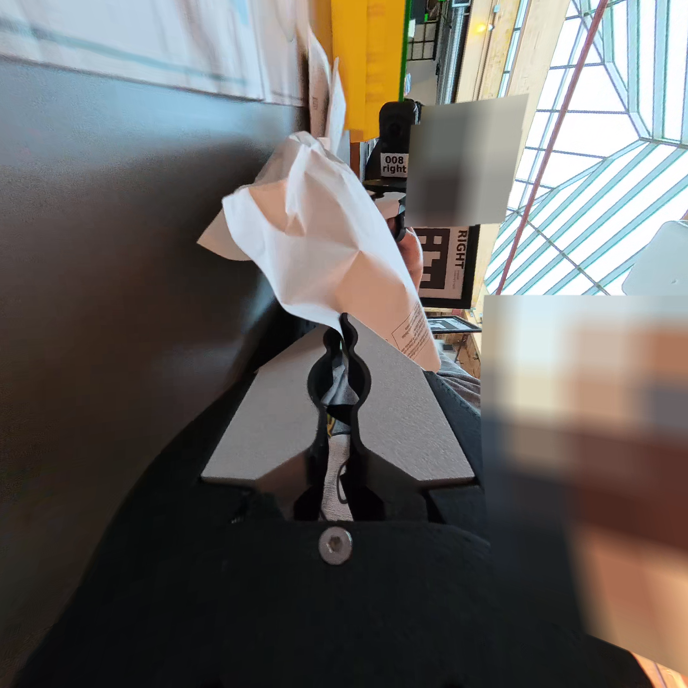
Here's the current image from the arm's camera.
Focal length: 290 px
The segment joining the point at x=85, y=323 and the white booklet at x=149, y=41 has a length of 10.5 cm.
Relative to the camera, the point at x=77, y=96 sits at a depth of 8.3 cm.
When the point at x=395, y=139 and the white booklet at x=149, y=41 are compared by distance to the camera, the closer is the white booklet at x=149, y=41.
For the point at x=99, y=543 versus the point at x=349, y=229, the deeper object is the point at x=349, y=229.
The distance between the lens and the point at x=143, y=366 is 11.3 cm.
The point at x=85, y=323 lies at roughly 8.9 cm from the camera.
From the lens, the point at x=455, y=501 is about 6.0 cm away.
